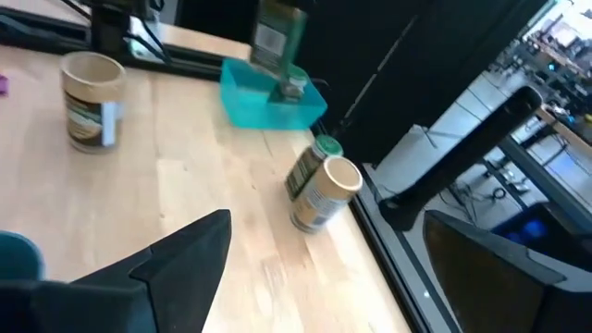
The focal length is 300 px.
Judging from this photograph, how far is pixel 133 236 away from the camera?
0.34 meters

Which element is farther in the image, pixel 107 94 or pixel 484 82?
pixel 484 82

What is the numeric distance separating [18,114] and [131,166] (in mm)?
148

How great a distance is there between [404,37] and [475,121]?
296.0cm

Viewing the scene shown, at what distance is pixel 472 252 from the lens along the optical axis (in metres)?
0.08

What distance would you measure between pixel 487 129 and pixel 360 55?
2.327ft

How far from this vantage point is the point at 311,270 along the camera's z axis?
0.41m

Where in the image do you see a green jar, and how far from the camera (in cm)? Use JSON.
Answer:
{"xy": [293, 87], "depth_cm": 53.3}

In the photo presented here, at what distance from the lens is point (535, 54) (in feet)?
13.31

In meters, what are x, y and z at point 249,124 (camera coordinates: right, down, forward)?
(-0.087, -0.079, 0.540)

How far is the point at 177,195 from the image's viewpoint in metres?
0.39

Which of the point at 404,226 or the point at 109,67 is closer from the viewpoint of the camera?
the point at 109,67

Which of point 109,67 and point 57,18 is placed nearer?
point 109,67

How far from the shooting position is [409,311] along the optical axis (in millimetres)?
415

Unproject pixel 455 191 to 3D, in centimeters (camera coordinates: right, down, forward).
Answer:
(131.7, 19.1, 249.2)

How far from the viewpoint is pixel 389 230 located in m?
1.84

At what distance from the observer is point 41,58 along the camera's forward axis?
444mm

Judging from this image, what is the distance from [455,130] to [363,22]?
2.60 metres
